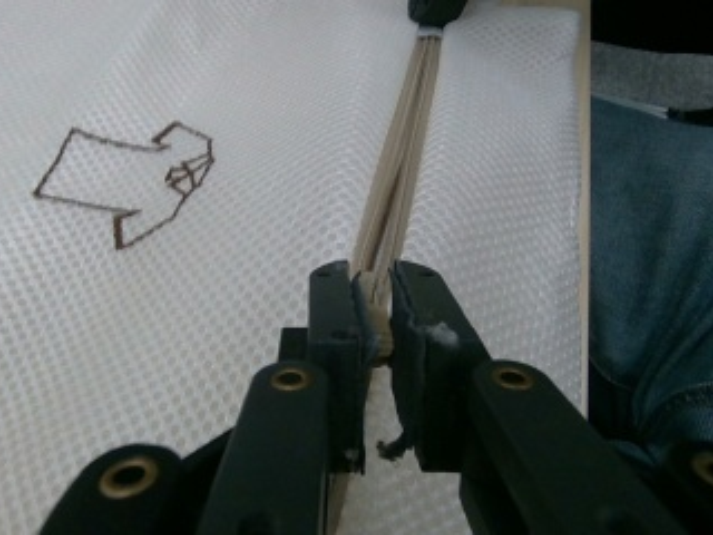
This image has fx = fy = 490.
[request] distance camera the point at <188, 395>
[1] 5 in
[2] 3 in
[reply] 1
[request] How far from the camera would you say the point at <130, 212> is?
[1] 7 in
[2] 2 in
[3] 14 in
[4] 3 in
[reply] 1
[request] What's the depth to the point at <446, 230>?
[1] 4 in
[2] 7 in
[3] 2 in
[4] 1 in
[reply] 2
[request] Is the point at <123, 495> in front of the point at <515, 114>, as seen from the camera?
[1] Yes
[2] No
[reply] 1
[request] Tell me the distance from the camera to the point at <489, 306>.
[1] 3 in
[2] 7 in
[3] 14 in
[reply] 2
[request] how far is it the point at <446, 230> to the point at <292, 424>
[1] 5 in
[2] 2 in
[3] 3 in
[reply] 1
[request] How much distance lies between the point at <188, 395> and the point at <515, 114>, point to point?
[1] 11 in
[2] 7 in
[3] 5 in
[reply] 2
